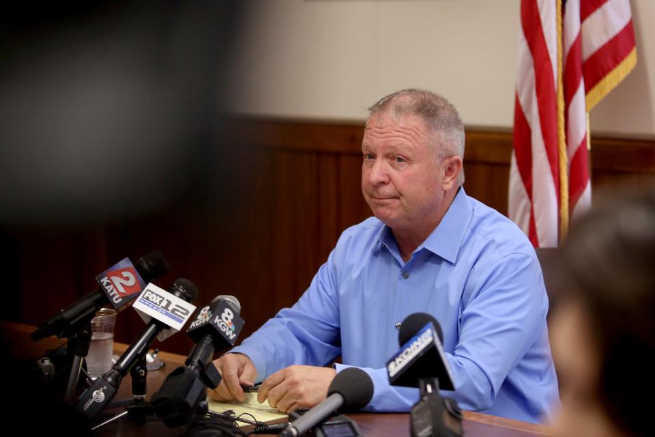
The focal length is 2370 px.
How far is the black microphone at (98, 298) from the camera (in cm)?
294.5
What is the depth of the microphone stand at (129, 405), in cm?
306.8
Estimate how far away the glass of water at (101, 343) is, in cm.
323.0
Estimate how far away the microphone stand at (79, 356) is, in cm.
297.6
